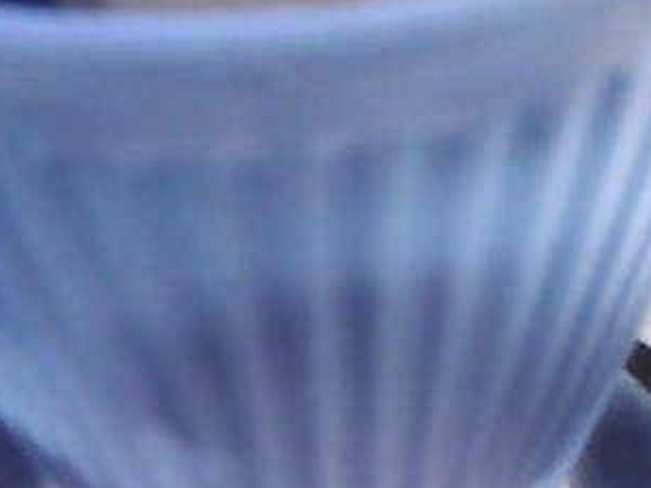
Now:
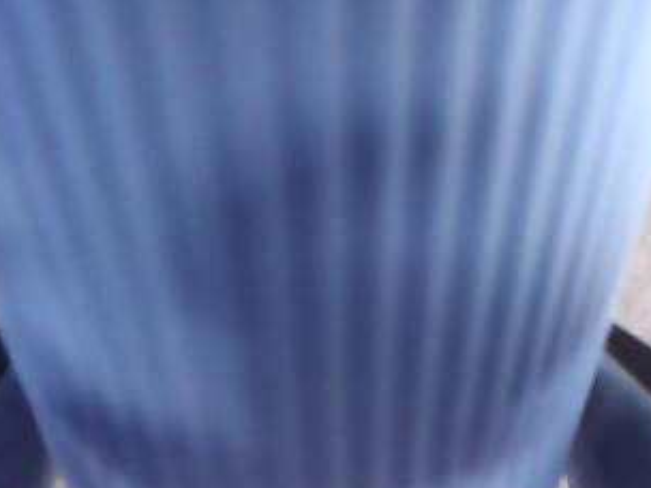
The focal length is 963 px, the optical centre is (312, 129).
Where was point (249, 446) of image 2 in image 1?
moved
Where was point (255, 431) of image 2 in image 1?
moved
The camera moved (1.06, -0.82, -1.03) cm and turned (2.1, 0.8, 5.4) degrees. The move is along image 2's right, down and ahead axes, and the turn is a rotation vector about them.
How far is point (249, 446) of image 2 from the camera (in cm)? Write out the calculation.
Match in image 1: it moved, so can't triangulate
Depth by eye ~ 7.7 cm
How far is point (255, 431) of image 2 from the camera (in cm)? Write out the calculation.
Match in image 1: it moved, so can't triangulate
Depth by eye ~ 7.6 cm
